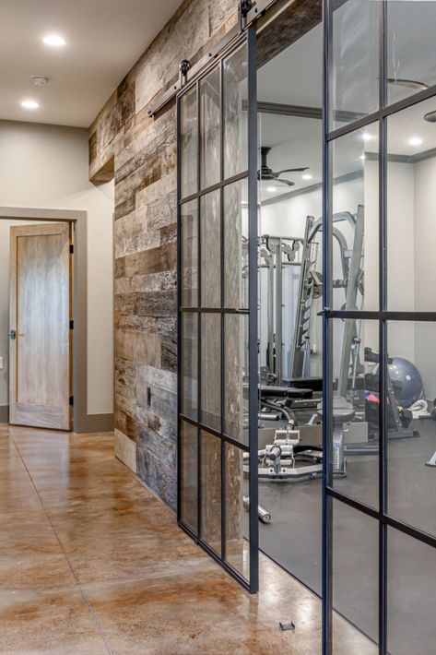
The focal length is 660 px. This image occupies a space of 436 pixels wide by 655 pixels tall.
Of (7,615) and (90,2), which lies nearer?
(7,615)

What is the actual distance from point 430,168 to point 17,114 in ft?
16.7

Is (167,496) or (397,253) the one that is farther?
(167,496)

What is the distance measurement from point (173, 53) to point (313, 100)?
2.14 meters

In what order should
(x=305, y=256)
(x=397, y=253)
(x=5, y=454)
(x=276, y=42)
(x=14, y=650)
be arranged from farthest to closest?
(x=305, y=256) → (x=5, y=454) → (x=276, y=42) → (x=14, y=650) → (x=397, y=253)

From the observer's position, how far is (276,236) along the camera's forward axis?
771 cm

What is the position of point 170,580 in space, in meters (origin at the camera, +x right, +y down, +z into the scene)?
(-0.21, 1.11, 2.90)

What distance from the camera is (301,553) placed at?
323 cm

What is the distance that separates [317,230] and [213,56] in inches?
142

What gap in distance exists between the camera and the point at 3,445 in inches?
231

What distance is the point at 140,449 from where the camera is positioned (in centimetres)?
457

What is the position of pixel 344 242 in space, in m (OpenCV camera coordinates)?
(0.39, -0.26, 2.04)

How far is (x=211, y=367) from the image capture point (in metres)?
3.14

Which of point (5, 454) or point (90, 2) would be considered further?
point (5, 454)

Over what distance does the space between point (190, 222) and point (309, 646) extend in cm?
206

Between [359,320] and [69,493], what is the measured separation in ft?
9.82

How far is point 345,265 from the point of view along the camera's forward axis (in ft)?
6.64

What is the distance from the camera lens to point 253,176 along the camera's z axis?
2727 mm

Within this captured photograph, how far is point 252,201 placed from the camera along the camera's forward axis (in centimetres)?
276

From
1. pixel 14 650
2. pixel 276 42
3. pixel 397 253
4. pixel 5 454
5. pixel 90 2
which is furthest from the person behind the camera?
pixel 5 454

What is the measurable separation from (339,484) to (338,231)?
0.79m

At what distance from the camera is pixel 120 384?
16.8 feet

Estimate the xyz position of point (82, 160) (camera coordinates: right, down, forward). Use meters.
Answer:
(-1.31, -1.61, 6.36)
